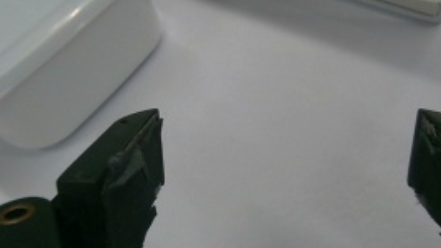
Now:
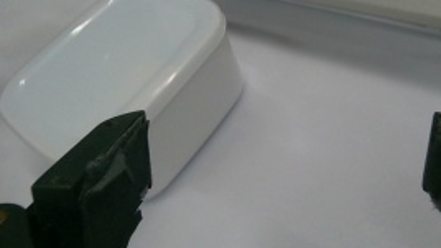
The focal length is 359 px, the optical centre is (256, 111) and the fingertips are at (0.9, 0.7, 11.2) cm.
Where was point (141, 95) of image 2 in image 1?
[37, 30]
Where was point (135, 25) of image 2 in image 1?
out of view
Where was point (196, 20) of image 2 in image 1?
out of view
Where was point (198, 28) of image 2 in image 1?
out of view
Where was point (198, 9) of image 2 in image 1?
out of view
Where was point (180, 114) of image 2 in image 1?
[85, 55]
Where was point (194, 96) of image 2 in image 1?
[102, 38]
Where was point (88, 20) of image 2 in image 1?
out of view
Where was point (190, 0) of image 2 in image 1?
out of view
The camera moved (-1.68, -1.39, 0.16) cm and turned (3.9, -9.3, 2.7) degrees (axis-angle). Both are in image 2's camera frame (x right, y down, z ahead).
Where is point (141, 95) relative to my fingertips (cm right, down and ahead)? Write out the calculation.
Same point in image 1: (37, 30)
Lens distortion: small
Without the rotation = (37, 30) rotated by (-3.9, 9.3, -2.7) degrees = (110, 69)
Parallax in x = 110 - 141 = -31 px
Pixels from centre = 110 - 256 = -146 px
Depth = (focal length * move right - pixels from centre * move ahead) / parallax = (359 * (-1.68) - (-146) * 0.16) / (-31) = (-603.12 - (-23.36)) / (-31) = -579.76 / (-31) = 18.7 cm
Right of the camera = (x - centre x) * depth / focal length = (141 - 256) * 18.7 / 359 = -6.0 cm
Down from the camera = (y - centre y) * depth / focal length = (95 - 111) * 18.7 / 359 = -0.8 cm
Offset = (right, down, depth) - fingertips = (-6.0, -0.8, 18.7) - (0.9, 0.7, 11.2) = (-6.9, -1.5, 7.5) cm
Between the fingers? no
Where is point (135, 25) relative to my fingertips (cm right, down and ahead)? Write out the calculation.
Same point in image 1: out of view, so can't triangulate
Depth ~ 22.0 cm
Right of the camera = (x - centre x) * depth / focal length = (135 - 256) * 22.0 / 359 = -7.4 cm
Down from the camera = (y - centre y) * depth / focal length = (25 - 111) * 22.0 / 359 = -5.3 cm
Offset = (right, down, depth) - fingertips = (-7.4, -5.3, 22.0) - (0.9, 0.7, 11.2) = (-8.3, -6.0, 10.8) cm
Between the fingers? no
